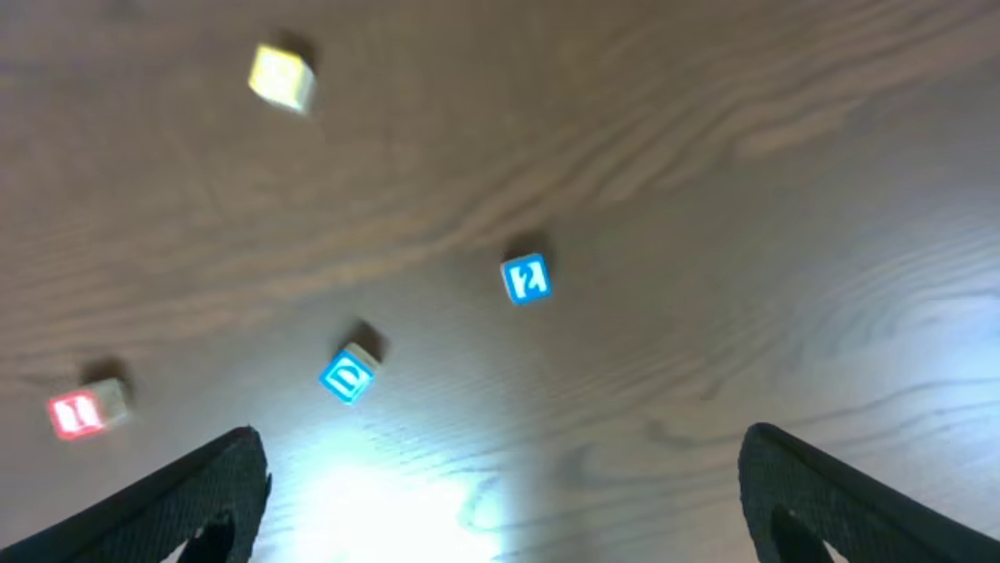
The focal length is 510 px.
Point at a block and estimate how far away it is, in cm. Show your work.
Location: (525, 272)
Endpoints: (520, 256), (533, 302)
Size in pixels = √((533 - 520)² + (302 - 256)²) = 48 px
Actual size ≈ 3.4 cm
Distance from the camera = focal length × actual size / size in pixels = 510 × 3.4 / 48 = 36.1 cm
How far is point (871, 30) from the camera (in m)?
0.401
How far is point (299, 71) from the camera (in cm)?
35.0
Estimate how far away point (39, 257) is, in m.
0.376
